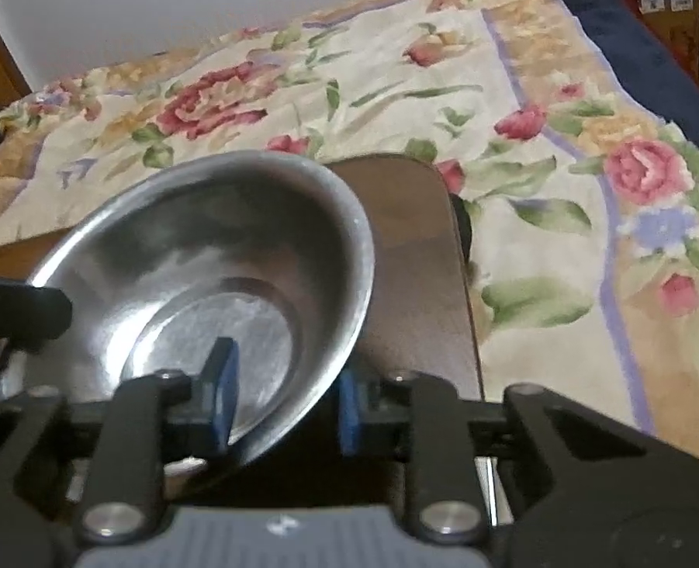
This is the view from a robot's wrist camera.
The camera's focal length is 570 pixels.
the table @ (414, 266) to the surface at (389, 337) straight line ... 37 millimeters
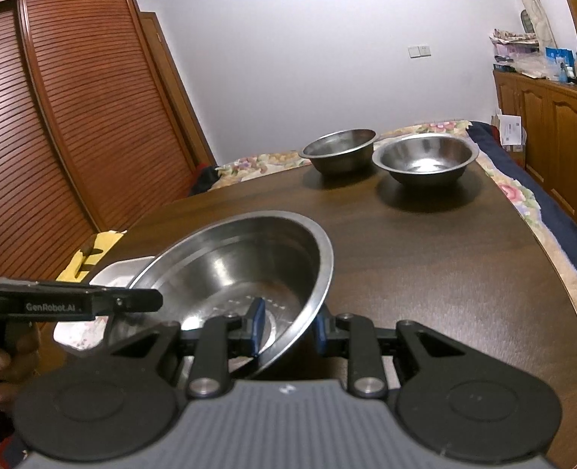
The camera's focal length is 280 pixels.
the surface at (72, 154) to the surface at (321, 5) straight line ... 1978 millimeters
